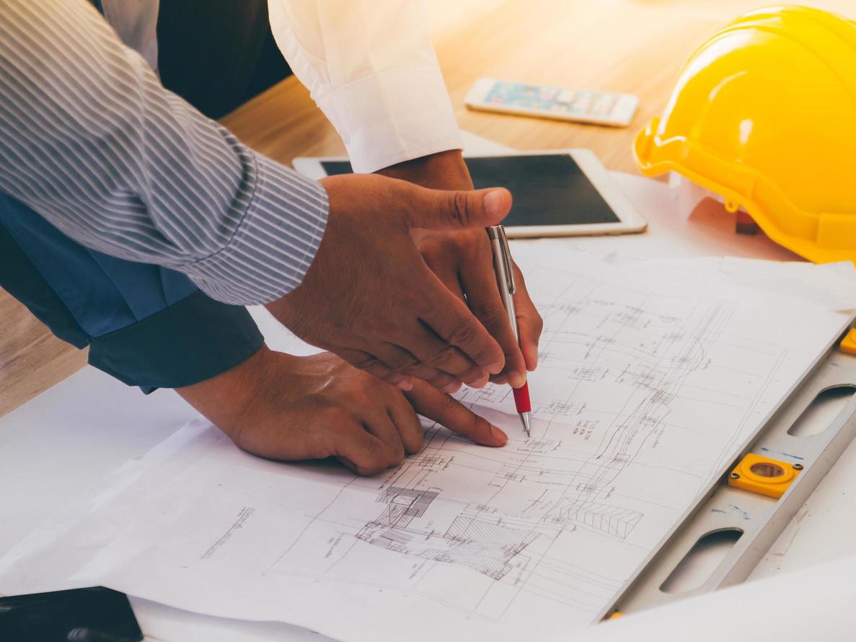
Between the shirt cuff at pixel <177, 343> and the yellow hard hat at pixel <815, 143>, how much farther out is the latter, in metres?

0.167

How much distance separates the camera from the pen clip, in metres?

0.922

If I'm looking through this camera, how far away is the ballpoint pen, in metres?

0.921

